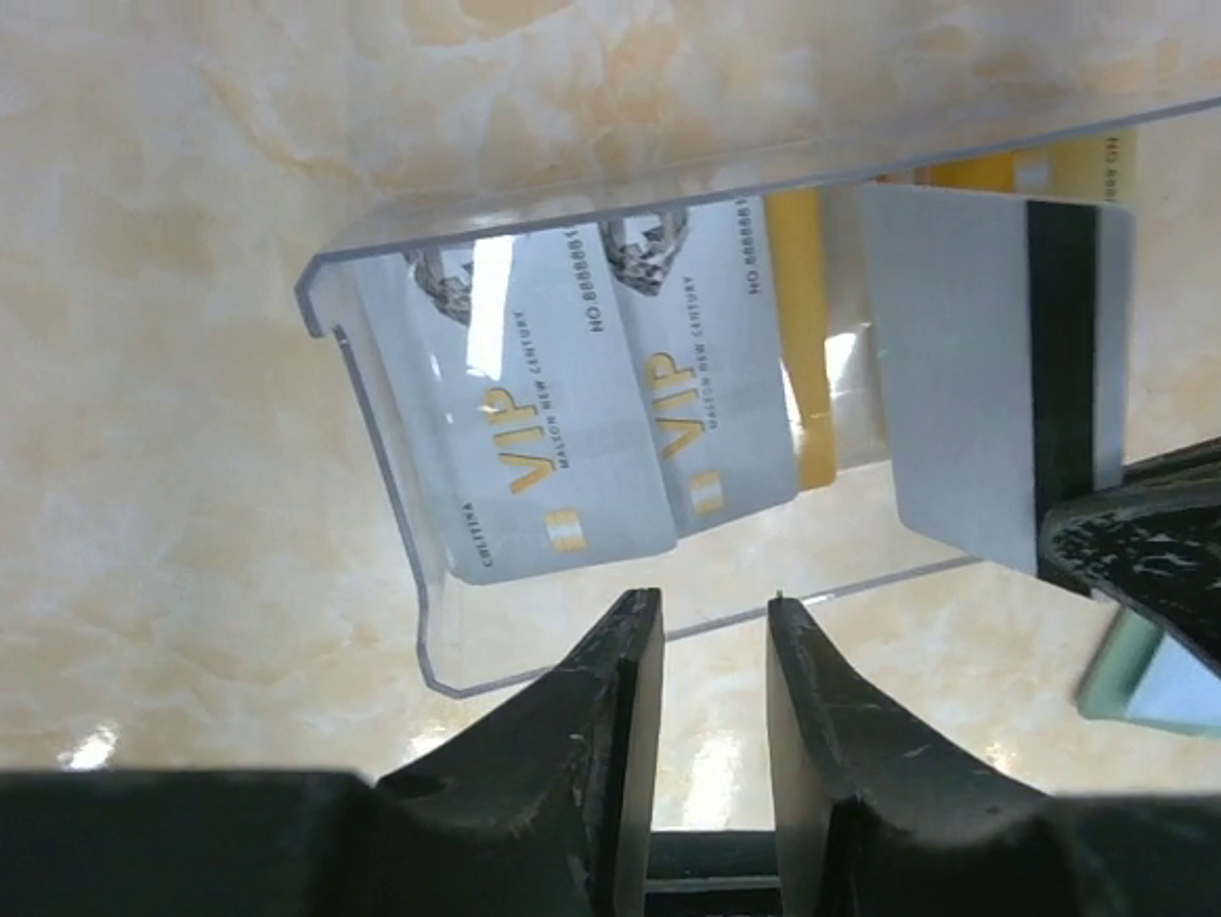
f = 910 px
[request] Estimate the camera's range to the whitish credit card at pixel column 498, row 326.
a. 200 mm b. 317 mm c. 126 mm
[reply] a. 200 mm
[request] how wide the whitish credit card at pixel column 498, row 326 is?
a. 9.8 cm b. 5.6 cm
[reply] b. 5.6 cm
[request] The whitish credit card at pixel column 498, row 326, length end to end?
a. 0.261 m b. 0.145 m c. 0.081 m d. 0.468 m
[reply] c. 0.081 m
